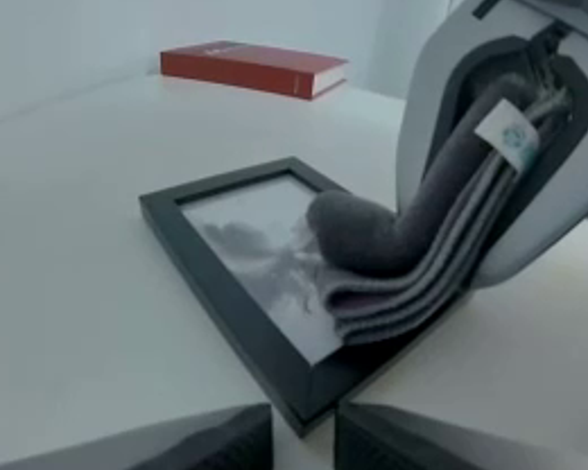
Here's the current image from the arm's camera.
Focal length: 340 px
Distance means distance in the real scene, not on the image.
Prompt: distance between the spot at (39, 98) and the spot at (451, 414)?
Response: 50.3 cm

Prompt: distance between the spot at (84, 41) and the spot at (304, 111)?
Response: 30.6 cm

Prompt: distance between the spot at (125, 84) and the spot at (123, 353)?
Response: 43.3 cm

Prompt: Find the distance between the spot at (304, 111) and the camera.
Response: 38.4 cm

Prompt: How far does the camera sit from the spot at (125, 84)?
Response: 42.9 cm

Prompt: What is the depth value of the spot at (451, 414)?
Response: 11.4 cm

